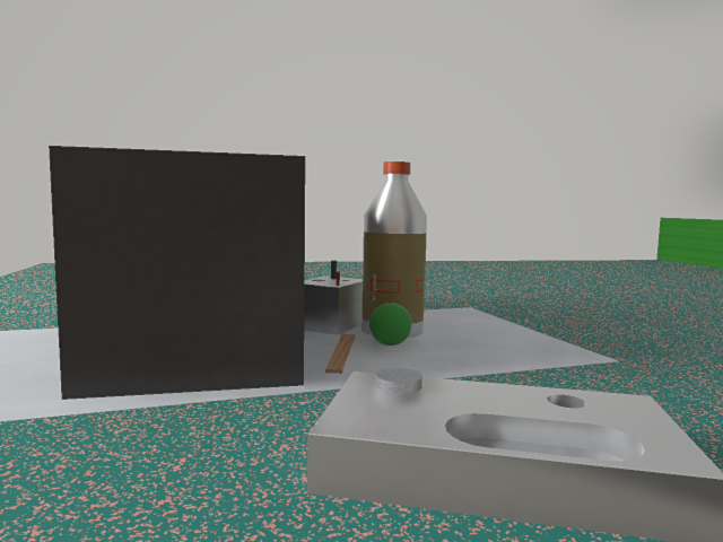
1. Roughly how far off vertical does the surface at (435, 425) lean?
90°
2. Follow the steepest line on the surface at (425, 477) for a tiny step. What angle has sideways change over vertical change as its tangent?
0°
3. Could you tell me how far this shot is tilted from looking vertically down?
83°
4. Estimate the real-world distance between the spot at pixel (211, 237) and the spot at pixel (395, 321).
0.207 m
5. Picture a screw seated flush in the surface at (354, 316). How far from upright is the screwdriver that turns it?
90°
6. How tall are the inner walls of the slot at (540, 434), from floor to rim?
0.014 m
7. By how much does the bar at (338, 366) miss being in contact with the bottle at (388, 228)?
0.018 m
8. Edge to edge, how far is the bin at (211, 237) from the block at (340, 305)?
0.012 m
